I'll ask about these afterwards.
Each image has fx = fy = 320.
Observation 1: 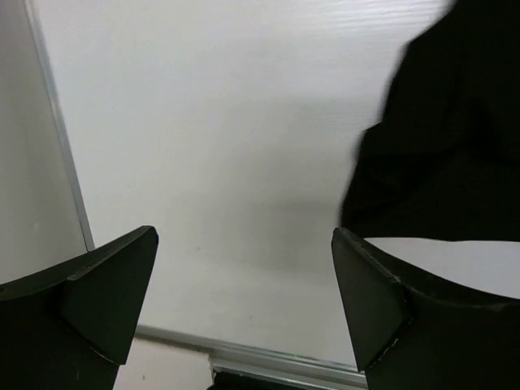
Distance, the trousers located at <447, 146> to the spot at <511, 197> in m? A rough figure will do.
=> 0.06m
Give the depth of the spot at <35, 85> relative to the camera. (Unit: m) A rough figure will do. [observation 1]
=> 0.37m
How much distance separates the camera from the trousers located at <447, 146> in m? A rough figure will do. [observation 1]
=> 0.25m
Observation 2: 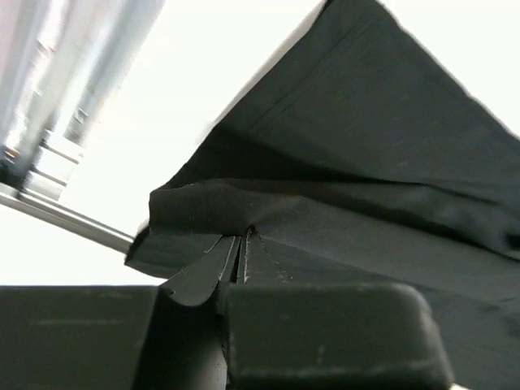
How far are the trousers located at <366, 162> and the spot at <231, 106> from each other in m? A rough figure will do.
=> 0.09m
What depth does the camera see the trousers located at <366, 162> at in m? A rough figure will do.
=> 0.20m
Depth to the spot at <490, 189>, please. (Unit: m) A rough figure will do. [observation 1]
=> 0.25m
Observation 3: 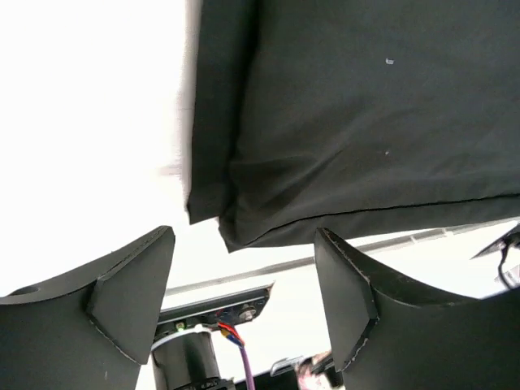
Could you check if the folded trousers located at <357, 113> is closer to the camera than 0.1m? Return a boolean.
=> False
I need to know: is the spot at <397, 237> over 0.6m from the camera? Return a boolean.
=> False
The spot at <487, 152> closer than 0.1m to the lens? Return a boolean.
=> False
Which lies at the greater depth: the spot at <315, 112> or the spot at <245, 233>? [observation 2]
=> The spot at <315, 112>
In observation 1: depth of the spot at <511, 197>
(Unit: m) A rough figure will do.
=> 0.25m
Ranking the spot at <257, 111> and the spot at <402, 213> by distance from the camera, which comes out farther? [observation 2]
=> The spot at <402, 213>
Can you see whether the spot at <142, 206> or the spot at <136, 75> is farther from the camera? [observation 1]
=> The spot at <142, 206>
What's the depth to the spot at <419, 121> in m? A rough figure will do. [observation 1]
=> 0.25m
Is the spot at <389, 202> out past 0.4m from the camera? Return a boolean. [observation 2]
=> False
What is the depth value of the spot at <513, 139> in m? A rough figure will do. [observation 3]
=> 0.26m
